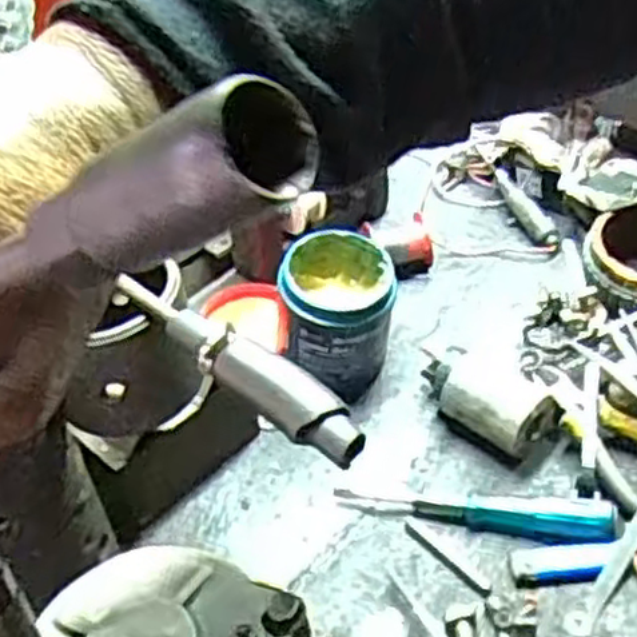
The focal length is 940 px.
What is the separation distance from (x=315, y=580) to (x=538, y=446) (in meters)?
0.193

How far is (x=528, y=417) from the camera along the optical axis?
688 mm

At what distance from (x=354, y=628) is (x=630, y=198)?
439 mm

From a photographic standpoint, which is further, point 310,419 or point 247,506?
point 247,506

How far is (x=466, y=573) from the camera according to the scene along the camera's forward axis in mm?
647

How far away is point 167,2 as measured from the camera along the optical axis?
248mm

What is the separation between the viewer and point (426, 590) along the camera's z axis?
0.643 meters

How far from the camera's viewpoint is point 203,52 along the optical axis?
241mm

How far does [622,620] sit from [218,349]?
0.336 m

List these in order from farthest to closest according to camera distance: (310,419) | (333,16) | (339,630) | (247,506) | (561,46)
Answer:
1. (247,506)
2. (339,630)
3. (310,419)
4. (561,46)
5. (333,16)

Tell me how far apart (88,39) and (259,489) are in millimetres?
505

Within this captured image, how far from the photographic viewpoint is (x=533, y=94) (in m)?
0.304

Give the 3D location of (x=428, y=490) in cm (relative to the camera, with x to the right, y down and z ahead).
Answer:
(8.1, 12.5, 69.0)

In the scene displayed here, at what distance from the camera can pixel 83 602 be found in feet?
1.029

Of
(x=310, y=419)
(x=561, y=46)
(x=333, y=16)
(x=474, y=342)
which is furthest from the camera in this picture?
(x=474, y=342)

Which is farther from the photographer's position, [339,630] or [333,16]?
[339,630]

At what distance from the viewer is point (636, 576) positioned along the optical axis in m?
0.628

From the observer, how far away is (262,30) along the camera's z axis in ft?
0.792

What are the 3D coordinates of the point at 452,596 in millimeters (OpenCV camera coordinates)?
(91, 186, 639)

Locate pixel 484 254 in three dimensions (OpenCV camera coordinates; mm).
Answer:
(155, -60, 864)

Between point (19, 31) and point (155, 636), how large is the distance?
15.78 inches

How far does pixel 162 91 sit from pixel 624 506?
1.721 feet
